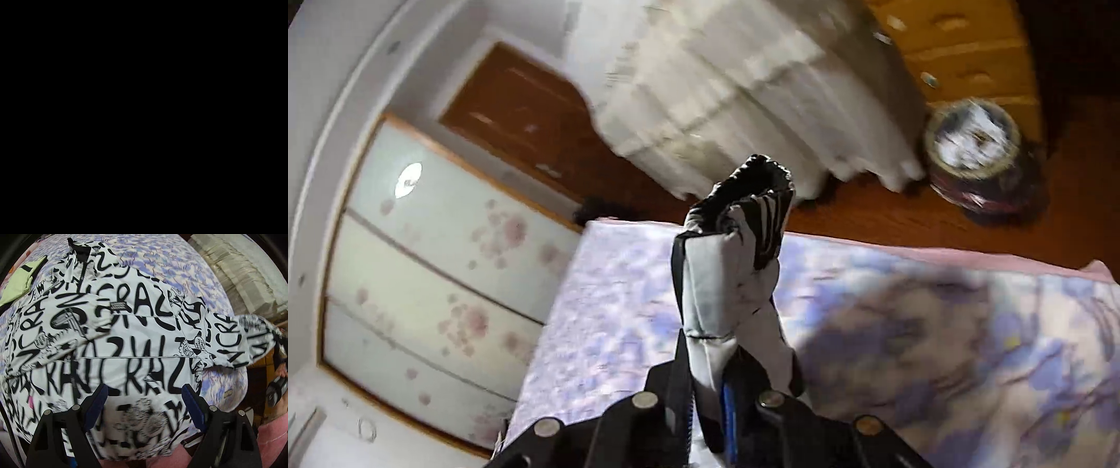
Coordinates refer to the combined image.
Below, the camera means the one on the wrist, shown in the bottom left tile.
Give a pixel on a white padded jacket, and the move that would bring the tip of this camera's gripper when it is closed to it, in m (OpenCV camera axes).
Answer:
[126,342], offset (-0.039, -0.065, 0.120)

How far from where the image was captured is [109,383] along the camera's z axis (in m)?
0.222

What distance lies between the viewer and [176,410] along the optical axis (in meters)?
0.237

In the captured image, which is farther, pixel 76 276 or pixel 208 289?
pixel 208 289

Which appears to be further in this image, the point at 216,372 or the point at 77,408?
the point at 216,372

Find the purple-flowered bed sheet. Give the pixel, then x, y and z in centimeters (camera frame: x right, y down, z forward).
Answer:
(162, 265), at (8.0, -38.5, 34.9)

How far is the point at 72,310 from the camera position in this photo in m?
0.230

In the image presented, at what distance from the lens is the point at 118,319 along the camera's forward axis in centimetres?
25.5

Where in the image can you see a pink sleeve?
(270, 441)

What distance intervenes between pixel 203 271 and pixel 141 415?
716 mm

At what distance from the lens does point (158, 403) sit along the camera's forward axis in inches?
9.21

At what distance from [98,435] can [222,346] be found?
17.77 inches

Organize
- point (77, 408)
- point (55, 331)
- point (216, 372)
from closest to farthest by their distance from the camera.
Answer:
point (77, 408), point (55, 331), point (216, 372)

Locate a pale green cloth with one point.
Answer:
(20, 282)

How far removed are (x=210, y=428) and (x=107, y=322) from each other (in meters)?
0.267

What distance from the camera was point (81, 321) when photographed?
0.767 ft

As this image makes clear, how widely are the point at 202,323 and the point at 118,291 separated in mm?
276

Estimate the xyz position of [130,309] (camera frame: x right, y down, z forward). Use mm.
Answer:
(-35, -119, 273)

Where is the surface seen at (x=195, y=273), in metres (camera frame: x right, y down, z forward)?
(0.254, -0.402, 0.390)

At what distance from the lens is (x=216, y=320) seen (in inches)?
13.60

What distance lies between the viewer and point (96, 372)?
21.9 centimetres
